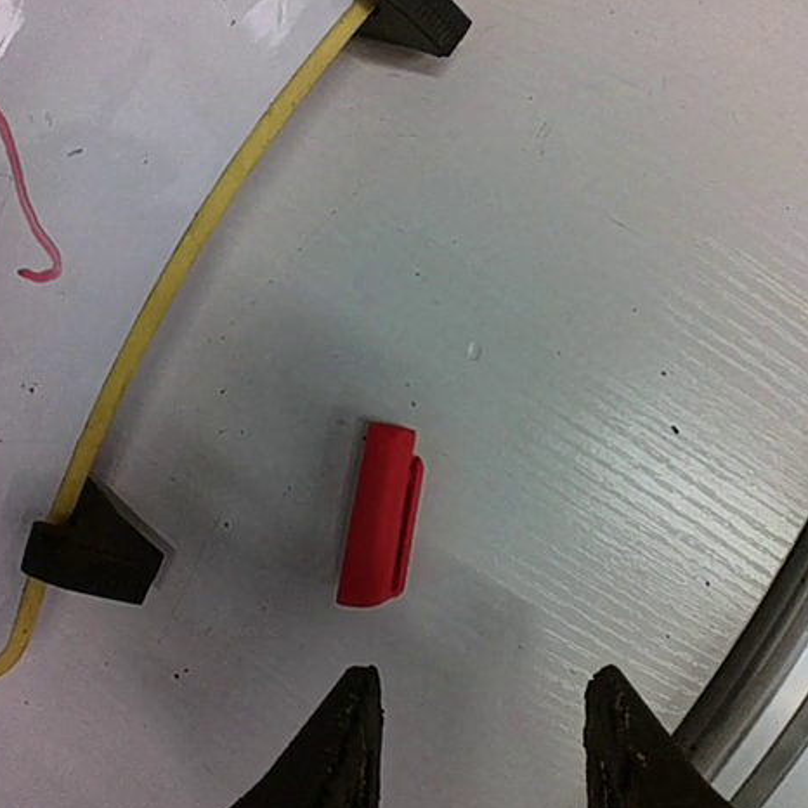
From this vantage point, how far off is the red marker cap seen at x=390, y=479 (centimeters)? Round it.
13 centimeters or so.
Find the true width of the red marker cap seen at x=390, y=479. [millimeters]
15 millimeters
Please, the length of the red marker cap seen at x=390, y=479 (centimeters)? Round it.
I make the red marker cap seen at x=390, y=479 about 4 centimeters.
